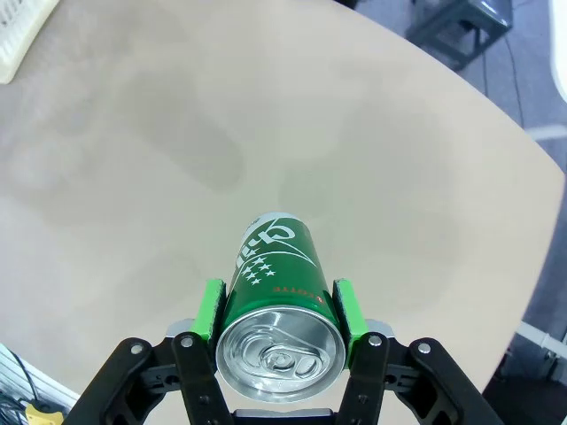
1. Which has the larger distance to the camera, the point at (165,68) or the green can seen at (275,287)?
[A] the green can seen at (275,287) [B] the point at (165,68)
B
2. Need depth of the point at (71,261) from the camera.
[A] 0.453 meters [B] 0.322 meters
B
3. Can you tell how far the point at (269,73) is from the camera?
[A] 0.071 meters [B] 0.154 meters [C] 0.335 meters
C
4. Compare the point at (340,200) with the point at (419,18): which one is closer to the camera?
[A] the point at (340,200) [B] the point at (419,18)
A
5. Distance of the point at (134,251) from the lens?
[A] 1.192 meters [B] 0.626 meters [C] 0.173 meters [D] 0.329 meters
D
